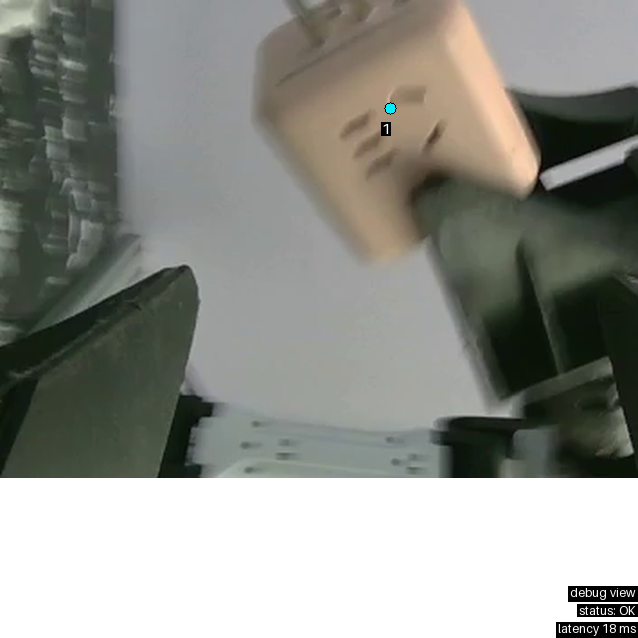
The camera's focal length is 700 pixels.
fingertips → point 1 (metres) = 0.04
